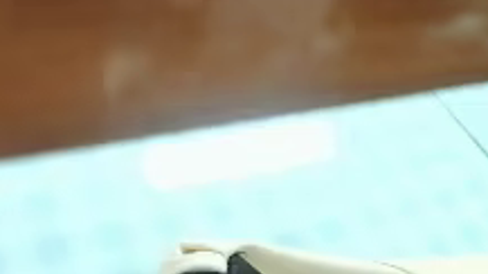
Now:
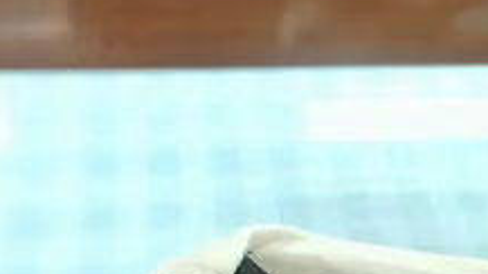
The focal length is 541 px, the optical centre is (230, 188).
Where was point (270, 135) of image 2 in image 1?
[79, 213]
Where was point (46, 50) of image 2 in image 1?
out of view
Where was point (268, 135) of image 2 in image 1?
[76, 214]
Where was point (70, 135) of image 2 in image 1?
out of view
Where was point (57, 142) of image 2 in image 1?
out of view
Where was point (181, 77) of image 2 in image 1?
out of view
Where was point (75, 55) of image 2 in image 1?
out of view
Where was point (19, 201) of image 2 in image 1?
out of view
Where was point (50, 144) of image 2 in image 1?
out of view
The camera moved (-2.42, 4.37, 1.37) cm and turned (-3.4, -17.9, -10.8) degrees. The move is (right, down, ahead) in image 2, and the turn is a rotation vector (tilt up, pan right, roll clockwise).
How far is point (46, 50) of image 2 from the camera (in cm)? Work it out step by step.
Same point in image 1: out of view, so can't triangulate
Depth: about 70.0 cm
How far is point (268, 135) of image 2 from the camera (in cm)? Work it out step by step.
Same point in image 1: (76, 214)
Lens distortion: small
Corrected for the turn = (76, 214) rotated by (3.4, 17.9, 10.8) degrees = (249, 169)
Shift in y = 169 - 135 = 34 px
Pixels from centre = 169 - 188 = -19 px
Depth = (focal length * move down - pixels from centre * move ahead) / shift = (541 * 4.37 - (-19) * 1.37) / 34 = (2364.17 - (-26.03)) / 34 = 2390.2 / 34 = 70.3 cm
